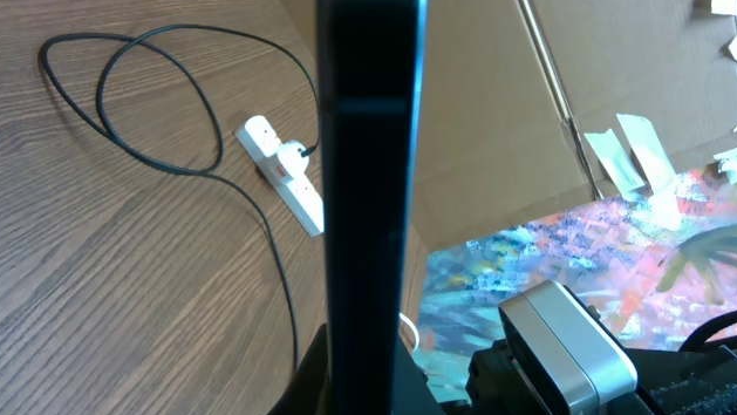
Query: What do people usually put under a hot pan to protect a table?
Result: A trivet
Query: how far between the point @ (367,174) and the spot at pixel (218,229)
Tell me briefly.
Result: Estimated: 46.1 cm.
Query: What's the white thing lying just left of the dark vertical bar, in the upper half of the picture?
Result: It's a white power strip with a plug in it.
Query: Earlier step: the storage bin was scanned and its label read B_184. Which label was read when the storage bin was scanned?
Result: B_184
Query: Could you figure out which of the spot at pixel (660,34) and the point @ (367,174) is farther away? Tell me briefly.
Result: It would be the spot at pixel (660,34).
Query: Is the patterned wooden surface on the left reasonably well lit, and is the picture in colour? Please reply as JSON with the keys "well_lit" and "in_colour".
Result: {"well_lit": true, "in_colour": true}
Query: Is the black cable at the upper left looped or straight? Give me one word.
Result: Looped
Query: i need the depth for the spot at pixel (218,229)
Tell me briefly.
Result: It's about 46.7 cm away.
